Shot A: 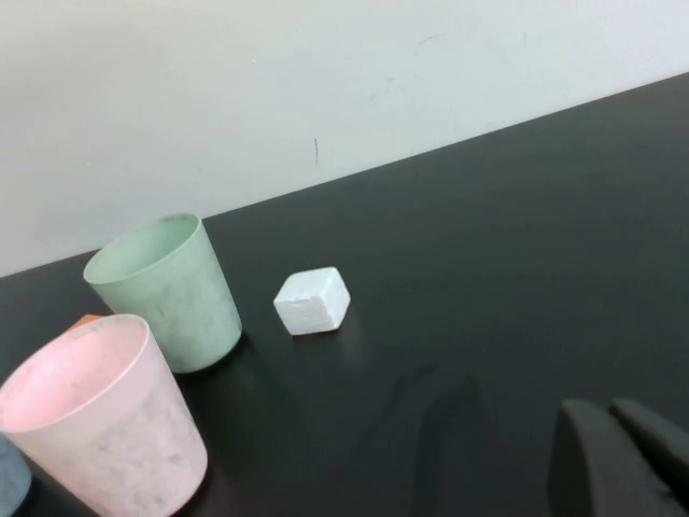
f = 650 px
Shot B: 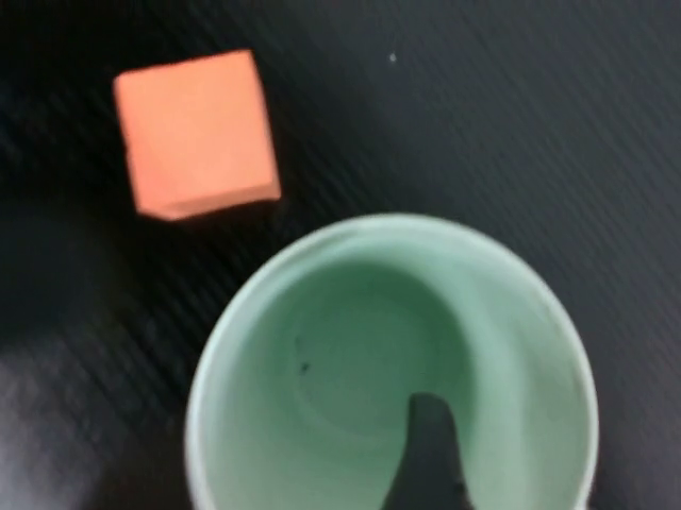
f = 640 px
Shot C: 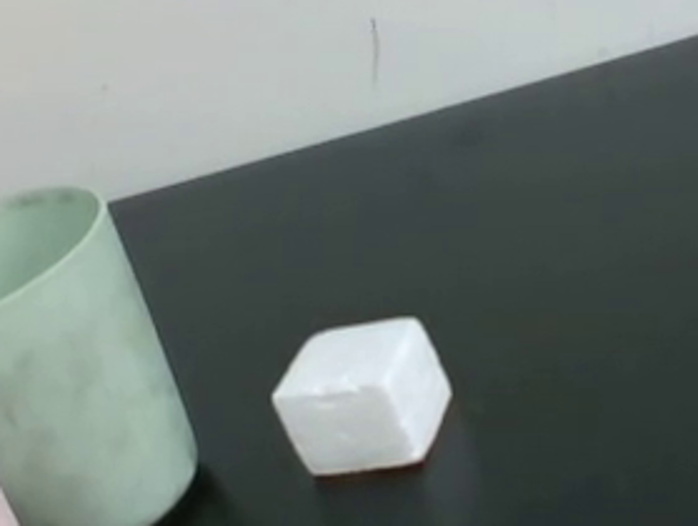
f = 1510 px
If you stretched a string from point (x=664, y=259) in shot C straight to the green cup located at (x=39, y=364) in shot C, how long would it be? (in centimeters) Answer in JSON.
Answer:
{"result_cm": 18}
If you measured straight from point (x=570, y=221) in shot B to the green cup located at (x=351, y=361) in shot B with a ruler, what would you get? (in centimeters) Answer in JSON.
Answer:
{"result_cm": 9}
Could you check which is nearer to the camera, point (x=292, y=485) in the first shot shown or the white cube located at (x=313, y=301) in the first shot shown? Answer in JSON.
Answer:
{"result": "point (x=292, y=485) in the first shot shown"}
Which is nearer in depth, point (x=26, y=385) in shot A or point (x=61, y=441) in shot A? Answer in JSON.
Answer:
{"result": "point (x=61, y=441) in shot A"}
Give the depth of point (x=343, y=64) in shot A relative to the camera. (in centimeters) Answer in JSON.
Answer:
{"result_cm": 57}
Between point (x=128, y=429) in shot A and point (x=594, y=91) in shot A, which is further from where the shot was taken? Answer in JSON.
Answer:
{"result": "point (x=594, y=91) in shot A"}
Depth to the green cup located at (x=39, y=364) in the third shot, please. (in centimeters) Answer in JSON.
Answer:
{"result_cm": 39}
